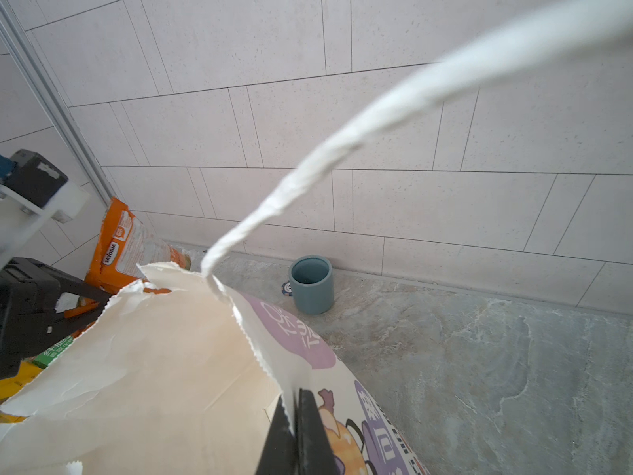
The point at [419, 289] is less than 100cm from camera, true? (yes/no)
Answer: yes
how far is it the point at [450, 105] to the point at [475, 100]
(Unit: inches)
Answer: approx. 1.1in
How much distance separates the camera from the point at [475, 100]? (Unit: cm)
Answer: approx. 37.0cm
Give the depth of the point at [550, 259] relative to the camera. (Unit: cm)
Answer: approx. 44.6cm
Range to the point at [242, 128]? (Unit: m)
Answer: approx. 0.492m
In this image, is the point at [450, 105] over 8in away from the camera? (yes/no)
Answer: yes
